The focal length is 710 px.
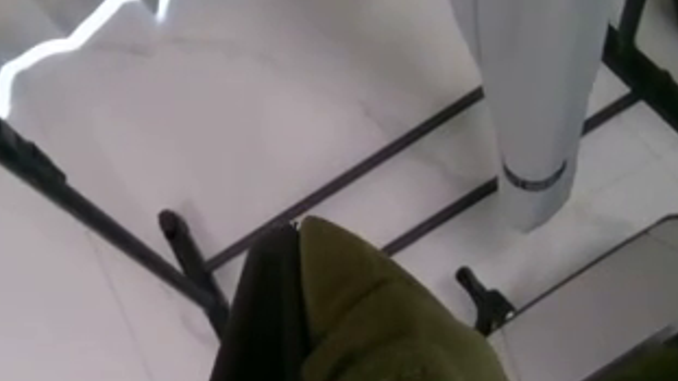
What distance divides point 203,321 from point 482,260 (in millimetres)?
433

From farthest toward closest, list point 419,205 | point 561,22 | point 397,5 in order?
1. point 397,5
2. point 419,205
3. point 561,22

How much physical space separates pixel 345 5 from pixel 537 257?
0.569m

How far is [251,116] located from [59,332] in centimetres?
49.8

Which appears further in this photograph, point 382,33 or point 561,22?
point 382,33

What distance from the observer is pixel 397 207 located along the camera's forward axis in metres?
1.124

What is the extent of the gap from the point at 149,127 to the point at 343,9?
405 millimetres

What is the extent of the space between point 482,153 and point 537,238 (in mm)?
159

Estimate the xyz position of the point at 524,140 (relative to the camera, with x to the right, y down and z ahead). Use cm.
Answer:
(17.7, -4.6, 73.0)

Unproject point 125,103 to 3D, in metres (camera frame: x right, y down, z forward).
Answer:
(-0.403, -0.165, 1.323)

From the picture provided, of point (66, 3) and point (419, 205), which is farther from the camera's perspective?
point (66, 3)

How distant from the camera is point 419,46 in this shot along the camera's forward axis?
4.091 ft

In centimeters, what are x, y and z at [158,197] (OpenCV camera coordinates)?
(-31.6, 1.1, 121.8)

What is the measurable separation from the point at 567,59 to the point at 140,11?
3.250 feet

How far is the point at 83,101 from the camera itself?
134.5 cm

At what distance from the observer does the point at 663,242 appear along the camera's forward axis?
0.778 m

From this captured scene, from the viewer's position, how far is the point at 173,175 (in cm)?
123.2

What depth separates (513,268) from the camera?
105.2 cm

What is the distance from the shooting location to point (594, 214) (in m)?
1.068

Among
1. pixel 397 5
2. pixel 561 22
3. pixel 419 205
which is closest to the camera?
pixel 561 22

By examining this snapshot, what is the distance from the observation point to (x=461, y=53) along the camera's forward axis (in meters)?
1.226

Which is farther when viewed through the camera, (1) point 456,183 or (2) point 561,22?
(1) point 456,183

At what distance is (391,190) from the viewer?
113.9 centimetres
